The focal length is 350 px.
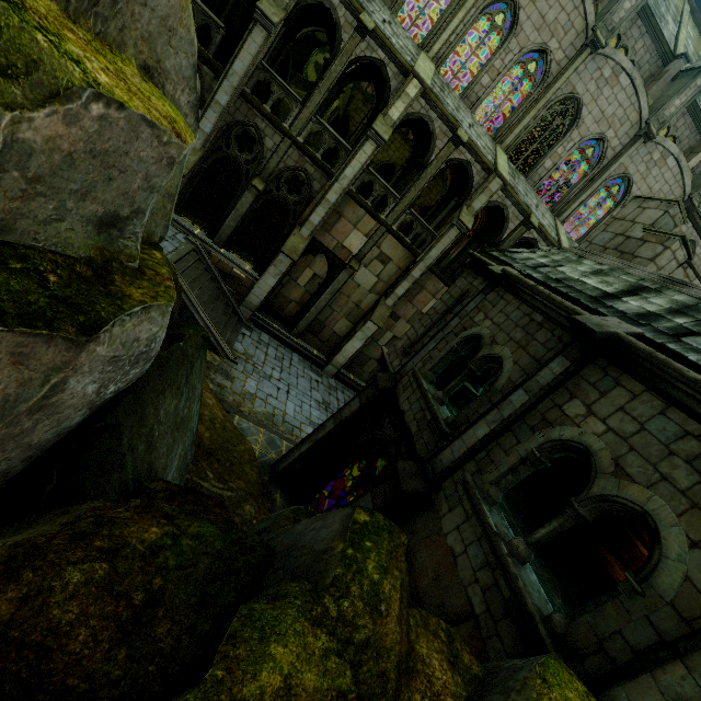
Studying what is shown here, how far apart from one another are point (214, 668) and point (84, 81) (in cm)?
375

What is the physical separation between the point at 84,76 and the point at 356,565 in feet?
13.4

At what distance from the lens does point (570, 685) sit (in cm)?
333

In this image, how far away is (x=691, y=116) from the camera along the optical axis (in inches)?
911

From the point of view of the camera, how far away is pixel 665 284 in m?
6.91

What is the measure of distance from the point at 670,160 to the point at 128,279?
29.9 m

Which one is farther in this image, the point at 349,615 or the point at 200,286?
the point at 200,286

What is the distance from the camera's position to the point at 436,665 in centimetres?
327

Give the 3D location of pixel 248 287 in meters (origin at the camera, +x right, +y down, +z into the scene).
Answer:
(-5.40, -3.32, 18.48)

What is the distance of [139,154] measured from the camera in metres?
2.81

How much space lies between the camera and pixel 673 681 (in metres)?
3.28

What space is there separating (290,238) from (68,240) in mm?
15565

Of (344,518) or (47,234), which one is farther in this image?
(344,518)

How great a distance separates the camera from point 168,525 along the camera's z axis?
11.1 ft

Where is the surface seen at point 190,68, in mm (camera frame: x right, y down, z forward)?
(-1691, -2972, 3693)

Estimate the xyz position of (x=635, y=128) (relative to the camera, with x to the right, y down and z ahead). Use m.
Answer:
(16.41, -12.76, 20.16)

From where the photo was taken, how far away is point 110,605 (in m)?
2.71

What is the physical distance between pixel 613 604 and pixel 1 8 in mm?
7228

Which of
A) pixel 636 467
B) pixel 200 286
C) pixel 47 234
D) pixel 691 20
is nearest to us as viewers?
pixel 47 234

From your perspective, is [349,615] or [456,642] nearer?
[349,615]

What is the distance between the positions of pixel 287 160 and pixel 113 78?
15.8 m

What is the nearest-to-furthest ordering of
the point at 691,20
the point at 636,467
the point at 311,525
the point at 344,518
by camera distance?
the point at 344,518, the point at 311,525, the point at 636,467, the point at 691,20

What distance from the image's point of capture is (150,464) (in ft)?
16.2
